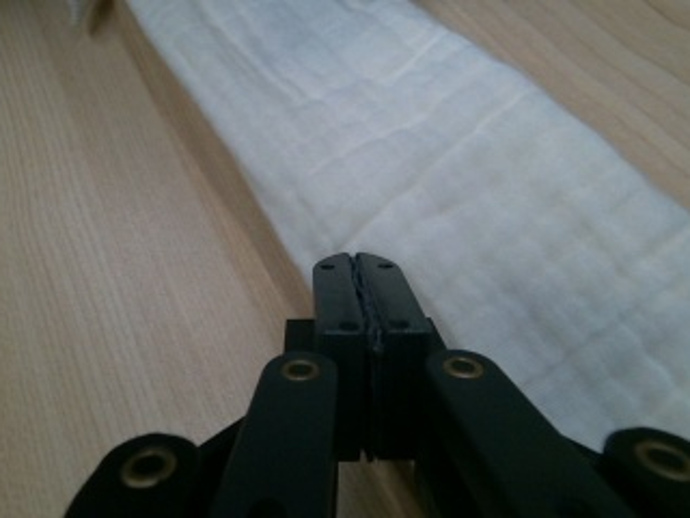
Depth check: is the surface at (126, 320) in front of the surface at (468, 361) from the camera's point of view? No.
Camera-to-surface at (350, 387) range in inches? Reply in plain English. It's roughly 2.9 in from the lens.
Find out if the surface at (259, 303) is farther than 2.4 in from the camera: Yes.
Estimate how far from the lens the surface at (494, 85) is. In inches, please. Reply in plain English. The depth is 5.1 in.
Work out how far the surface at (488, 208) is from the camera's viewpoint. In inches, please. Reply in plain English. Maybe 4.0 in.
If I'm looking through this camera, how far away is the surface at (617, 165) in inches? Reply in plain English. That's 4.6 in.
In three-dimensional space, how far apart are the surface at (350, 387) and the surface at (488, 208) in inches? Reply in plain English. My estimate is 2.0 in.
